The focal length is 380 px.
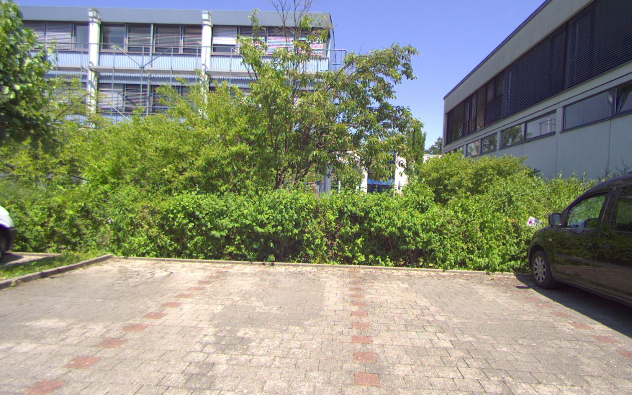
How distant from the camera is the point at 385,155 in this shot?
1029 cm

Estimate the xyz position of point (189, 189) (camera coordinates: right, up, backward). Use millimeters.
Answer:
(-2710, 176, -8099)

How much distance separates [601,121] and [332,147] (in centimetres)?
876

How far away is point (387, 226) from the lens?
7.28 meters

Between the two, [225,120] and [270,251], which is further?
[225,120]

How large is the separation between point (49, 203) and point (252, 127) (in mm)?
4810

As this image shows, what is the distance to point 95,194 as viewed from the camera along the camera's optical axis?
32.4ft

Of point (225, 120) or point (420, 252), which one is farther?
point (225, 120)

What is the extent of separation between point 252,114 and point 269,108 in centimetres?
137

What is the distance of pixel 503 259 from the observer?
24.6ft

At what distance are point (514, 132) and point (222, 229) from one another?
17.9 metres

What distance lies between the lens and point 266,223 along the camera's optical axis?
25.0ft

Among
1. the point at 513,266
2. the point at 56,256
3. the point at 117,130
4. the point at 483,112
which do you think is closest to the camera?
the point at 56,256

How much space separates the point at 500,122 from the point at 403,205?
14.7 m

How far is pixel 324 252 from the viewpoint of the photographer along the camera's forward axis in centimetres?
791

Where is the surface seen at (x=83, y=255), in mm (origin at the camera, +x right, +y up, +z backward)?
(-4315, -1028, -7055)

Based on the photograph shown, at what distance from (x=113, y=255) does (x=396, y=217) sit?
5.73m

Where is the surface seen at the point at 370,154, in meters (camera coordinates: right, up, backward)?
(1.41, 1.08, -9.75)

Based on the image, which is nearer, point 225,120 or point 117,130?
point 225,120

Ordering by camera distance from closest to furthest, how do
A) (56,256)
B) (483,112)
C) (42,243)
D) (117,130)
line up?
(56,256)
(42,243)
(117,130)
(483,112)

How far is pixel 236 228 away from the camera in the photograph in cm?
785

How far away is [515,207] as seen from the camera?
7816mm

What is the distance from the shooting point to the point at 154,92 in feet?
29.5
